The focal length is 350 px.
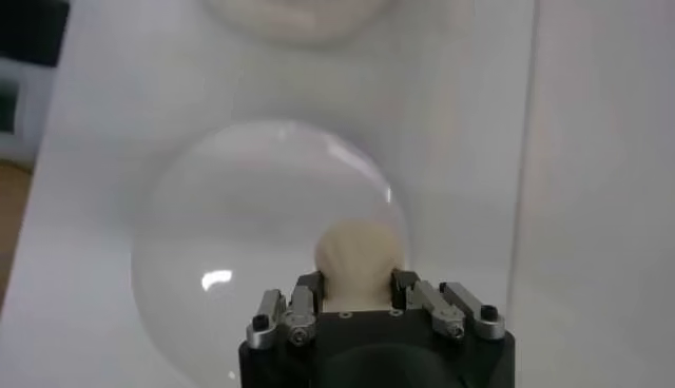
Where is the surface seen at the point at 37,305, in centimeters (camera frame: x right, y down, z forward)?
(-31.4, 10.8, 35.6)

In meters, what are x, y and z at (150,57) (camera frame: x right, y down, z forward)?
(-0.219, -0.164, 0.395)

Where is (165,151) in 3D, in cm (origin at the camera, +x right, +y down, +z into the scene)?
(-20.0, -5.6, 39.4)

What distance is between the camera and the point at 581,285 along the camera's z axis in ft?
1.726

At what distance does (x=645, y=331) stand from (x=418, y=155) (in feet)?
1.557

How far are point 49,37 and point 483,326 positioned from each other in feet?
3.426

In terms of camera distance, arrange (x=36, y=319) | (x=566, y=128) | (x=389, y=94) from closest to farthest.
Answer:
(x=36, y=319) → (x=389, y=94) → (x=566, y=128)

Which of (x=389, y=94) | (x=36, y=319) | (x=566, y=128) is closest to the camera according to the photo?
(x=36, y=319)

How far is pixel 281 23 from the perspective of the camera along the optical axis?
43.3cm

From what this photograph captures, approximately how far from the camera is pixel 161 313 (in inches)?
14.96

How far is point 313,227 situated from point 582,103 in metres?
0.470

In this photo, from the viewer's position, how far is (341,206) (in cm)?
43.4

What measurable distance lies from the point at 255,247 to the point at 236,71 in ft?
0.701

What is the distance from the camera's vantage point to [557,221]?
522 millimetres

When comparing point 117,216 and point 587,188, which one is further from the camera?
point 587,188

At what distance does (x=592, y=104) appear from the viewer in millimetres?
548

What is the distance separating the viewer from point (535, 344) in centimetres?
49.8

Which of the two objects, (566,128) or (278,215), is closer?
(278,215)

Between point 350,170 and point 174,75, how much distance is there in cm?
23.4

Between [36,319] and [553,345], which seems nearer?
[36,319]

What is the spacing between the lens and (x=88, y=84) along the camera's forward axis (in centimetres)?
37.7

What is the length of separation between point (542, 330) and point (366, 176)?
34.9cm

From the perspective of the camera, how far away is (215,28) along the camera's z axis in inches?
16.39
